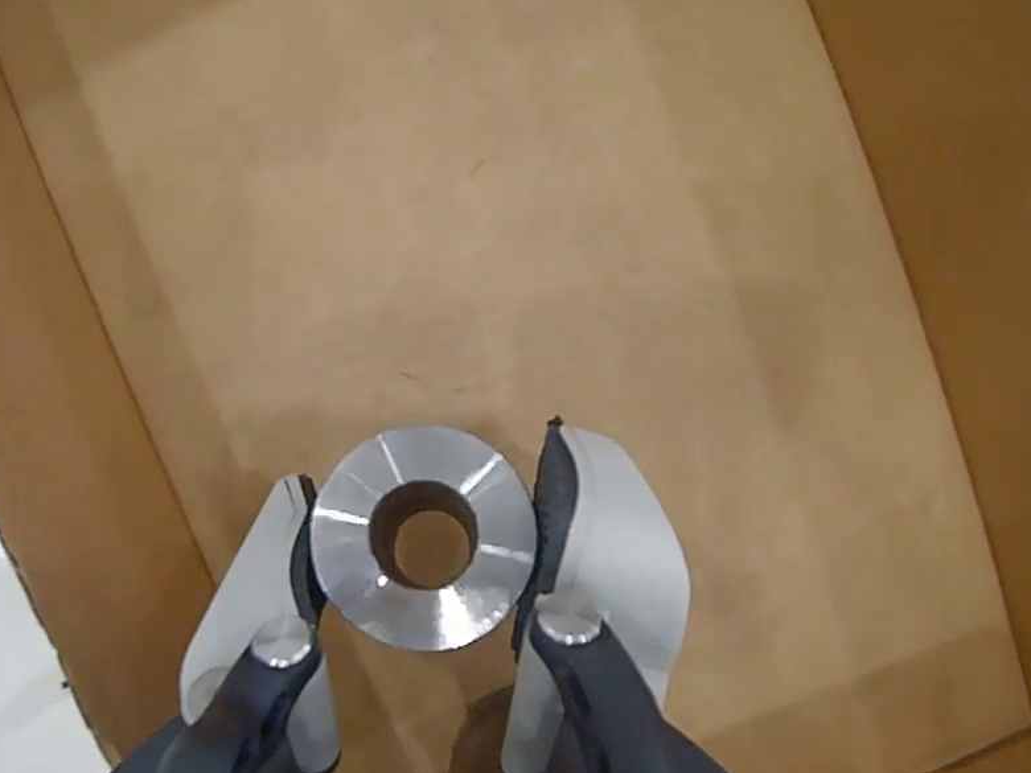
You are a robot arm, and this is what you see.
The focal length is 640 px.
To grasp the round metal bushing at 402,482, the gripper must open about 4cm.
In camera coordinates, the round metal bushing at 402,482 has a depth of 11cm.
